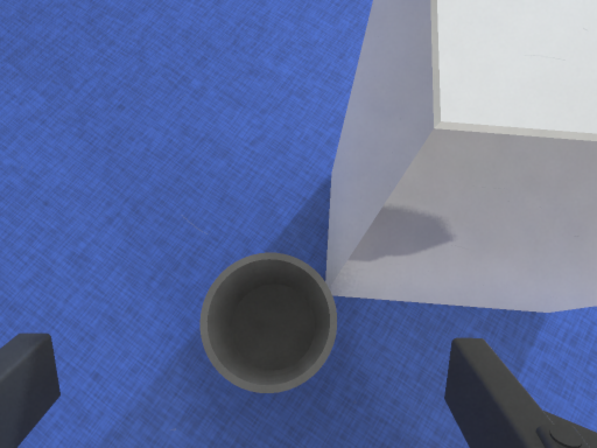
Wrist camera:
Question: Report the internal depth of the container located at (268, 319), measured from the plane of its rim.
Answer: 5.4 cm

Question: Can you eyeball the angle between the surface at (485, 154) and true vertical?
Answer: 0°

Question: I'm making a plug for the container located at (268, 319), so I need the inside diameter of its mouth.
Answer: 5.7 cm

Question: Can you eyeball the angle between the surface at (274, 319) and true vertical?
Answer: 90°

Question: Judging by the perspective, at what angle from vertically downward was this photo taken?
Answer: 17°

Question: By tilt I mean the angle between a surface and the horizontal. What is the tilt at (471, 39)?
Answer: 0°

